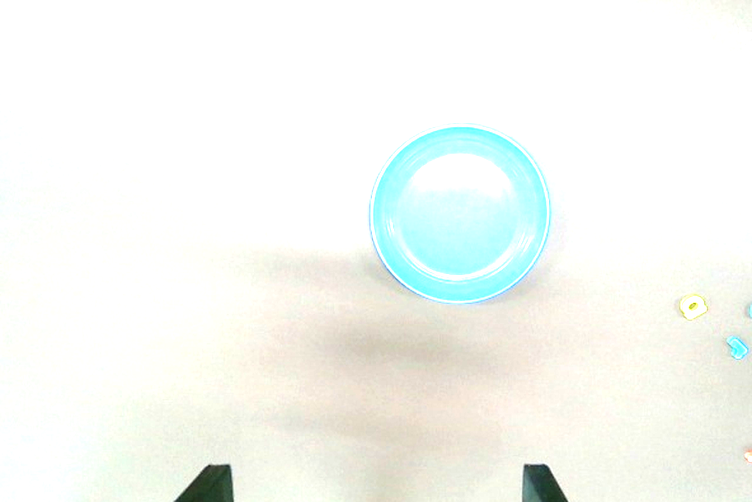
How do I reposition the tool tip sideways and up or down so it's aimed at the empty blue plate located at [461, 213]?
3 inches to the right and 4 inches up

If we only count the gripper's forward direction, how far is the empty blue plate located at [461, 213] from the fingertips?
16 inches

